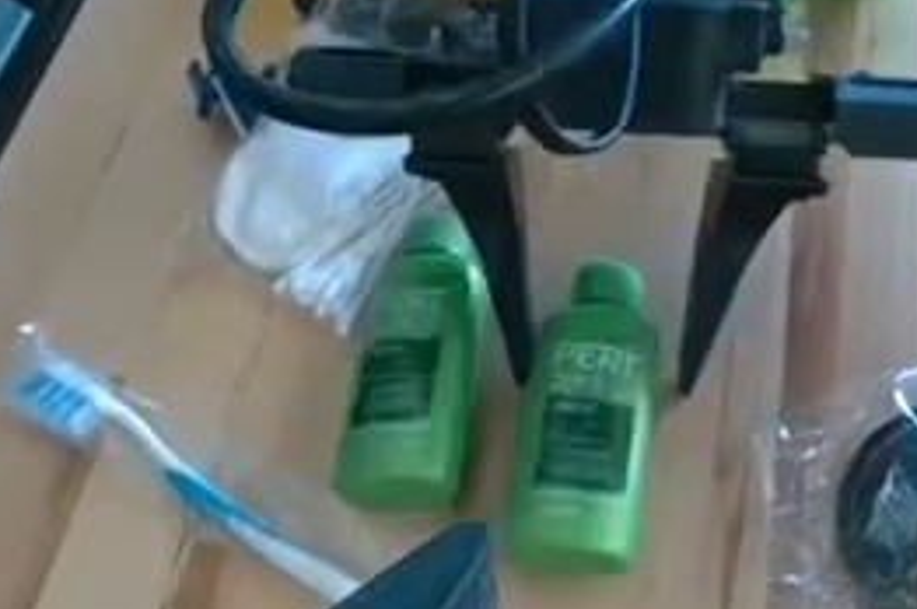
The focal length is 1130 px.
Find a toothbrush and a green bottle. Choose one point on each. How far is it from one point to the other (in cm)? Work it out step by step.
Toothbrush: at (75, 404), depth ≈ 36.2 cm
Green bottle: at (586, 404), depth ≈ 32.9 cm
Offset in the image plane ≈ 16.6 cm
Depth offset = 36.2 - 32.9 = 3.3 cm
Total distance = sqrt(offset in the image plane^2 + depth offset^2) = sqrt(16.6^2 + 3.3^2) = 16.9 cm
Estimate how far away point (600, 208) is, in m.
0.397
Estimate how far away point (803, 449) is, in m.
0.339
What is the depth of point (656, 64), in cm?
25.7
